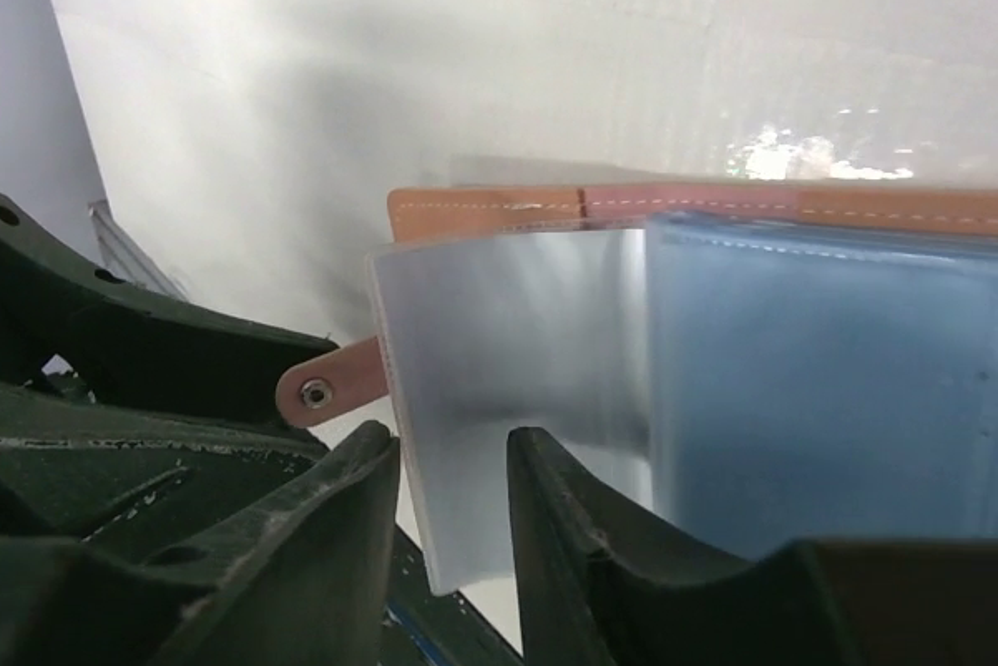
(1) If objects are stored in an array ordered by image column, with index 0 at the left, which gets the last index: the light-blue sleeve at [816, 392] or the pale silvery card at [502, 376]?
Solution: The light-blue sleeve
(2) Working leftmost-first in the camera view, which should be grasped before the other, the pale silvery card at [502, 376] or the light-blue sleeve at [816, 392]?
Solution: The pale silvery card
